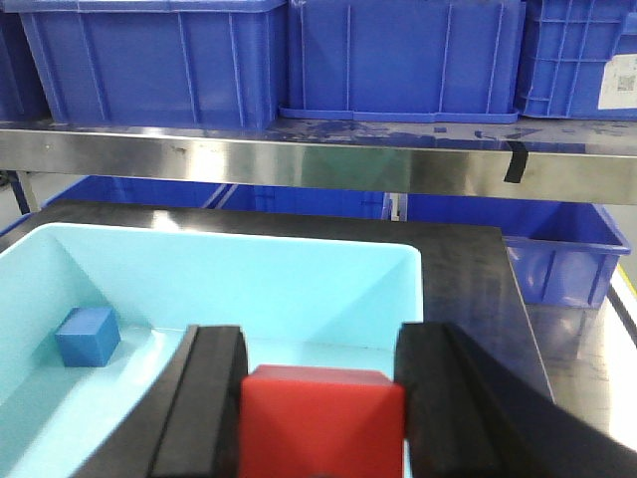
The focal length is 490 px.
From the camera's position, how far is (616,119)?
715 millimetres

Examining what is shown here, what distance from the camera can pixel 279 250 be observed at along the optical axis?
39.5 centimetres

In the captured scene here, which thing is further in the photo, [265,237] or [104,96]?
[104,96]

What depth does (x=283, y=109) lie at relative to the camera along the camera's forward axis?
0.74 meters

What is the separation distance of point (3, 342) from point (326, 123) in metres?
0.48

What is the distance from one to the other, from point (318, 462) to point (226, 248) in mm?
314

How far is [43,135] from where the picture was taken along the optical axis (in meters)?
0.65

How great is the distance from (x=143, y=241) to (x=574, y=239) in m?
1.17

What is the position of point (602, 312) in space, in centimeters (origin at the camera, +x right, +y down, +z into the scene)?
(63.9, 20.1, 111.0)

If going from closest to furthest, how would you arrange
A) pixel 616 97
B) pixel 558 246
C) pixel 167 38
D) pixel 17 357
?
1. pixel 17 357
2. pixel 167 38
3. pixel 616 97
4. pixel 558 246

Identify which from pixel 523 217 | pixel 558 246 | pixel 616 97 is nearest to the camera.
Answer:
pixel 616 97

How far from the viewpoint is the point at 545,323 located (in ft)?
3.56

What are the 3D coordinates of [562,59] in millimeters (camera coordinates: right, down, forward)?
(339, -226, 684)

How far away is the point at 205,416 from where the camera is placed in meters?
0.08

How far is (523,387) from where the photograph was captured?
0.09m

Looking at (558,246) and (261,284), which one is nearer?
(261,284)

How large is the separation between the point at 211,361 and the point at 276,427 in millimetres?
18

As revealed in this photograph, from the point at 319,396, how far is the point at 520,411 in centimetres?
3.8

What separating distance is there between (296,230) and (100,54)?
0.35 metres

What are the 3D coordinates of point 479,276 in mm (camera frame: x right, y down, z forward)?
(171, 57, 523)

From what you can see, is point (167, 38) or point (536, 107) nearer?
point (167, 38)

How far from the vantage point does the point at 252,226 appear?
2.065ft

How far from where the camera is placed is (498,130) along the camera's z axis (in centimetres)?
67.9
